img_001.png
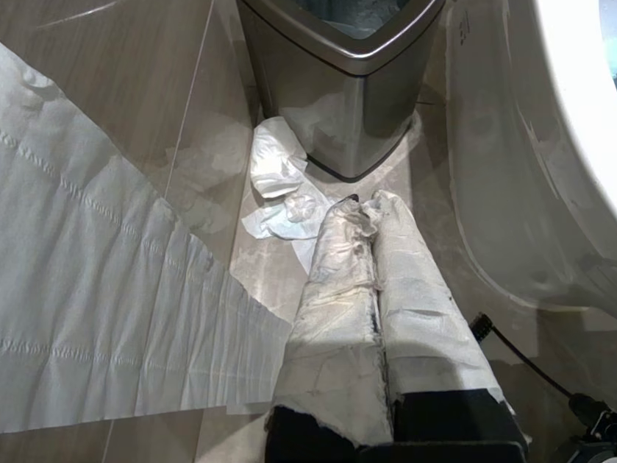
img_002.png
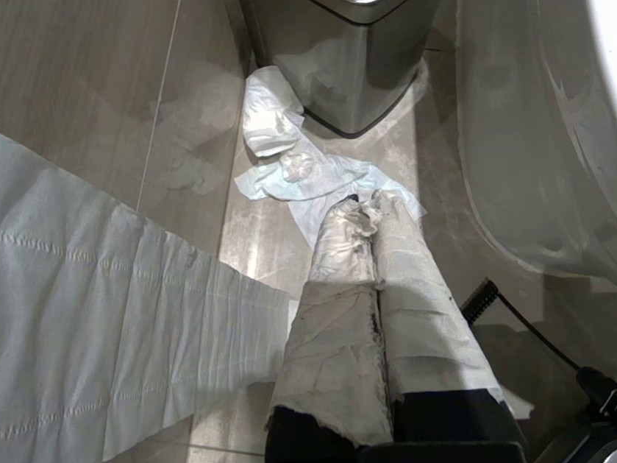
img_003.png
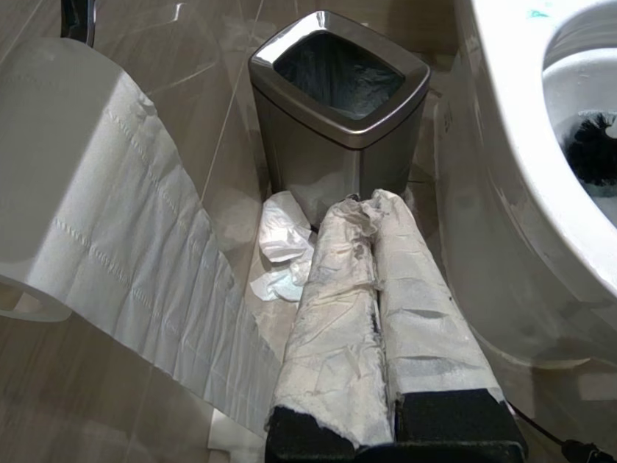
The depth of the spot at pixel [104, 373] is 396mm.
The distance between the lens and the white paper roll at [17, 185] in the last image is 185mm.
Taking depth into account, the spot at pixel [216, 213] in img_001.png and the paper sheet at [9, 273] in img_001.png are 506mm apart.
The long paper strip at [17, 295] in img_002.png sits 145mm from the camera.
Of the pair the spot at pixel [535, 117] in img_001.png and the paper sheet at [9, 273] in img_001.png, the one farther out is the spot at pixel [535, 117] in img_001.png.
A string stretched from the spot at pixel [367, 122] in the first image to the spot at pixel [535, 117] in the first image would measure 287mm.
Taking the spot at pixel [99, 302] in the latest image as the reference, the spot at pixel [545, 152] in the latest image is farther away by 218mm.
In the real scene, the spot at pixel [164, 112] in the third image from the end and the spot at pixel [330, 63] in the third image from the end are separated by 201mm, point to point.
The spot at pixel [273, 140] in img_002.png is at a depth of 698mm.
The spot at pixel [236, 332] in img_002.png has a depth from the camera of 436mm.
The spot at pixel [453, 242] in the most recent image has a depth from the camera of 865mm.
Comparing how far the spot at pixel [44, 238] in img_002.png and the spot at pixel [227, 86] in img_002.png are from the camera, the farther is the spot at pixel [227, 86] in img_002.png.
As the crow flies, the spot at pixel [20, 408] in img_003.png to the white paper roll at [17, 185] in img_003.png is 185mm.
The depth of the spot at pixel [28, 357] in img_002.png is 152mm.
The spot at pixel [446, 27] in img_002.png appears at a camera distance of 818mm.
